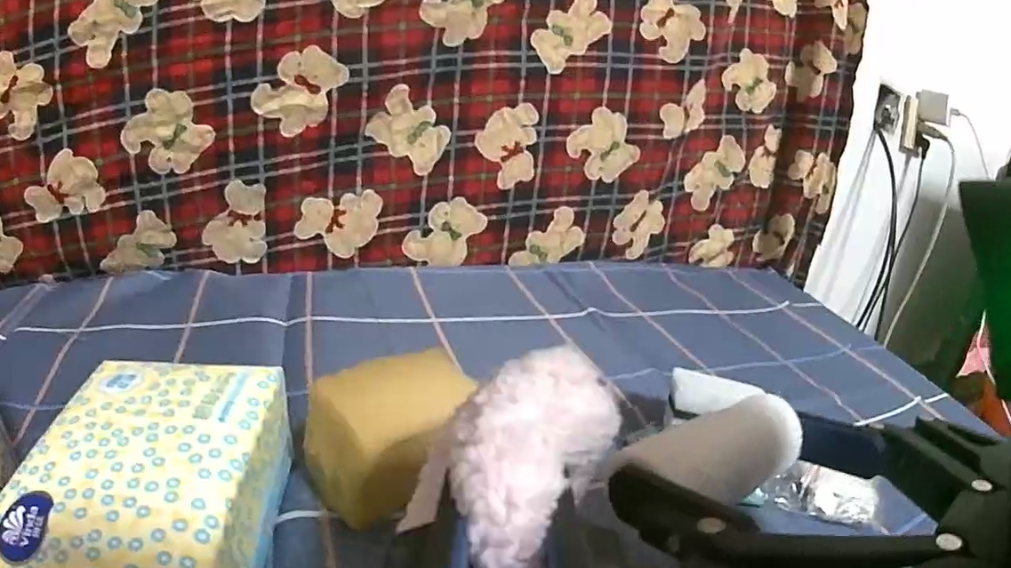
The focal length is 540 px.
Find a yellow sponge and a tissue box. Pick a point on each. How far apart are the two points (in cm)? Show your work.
Yellow sponge: pixel (376, 415), depth: about 19.0 cm
Tissue box: pixel (129, 527), depth: about 12.2 cm
Offset in the image plane: about 6.7 cm
Depth offset = 19.0 - 12.2 = 6.8 cm
Distance = sqrt(offset in the image plane^2 + depth offset^2) = sqrt(6.7^2 + 6.8^2) = 9.5 cm
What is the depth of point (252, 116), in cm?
36.2
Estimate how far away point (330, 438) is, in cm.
19.3
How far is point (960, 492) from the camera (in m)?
0.11
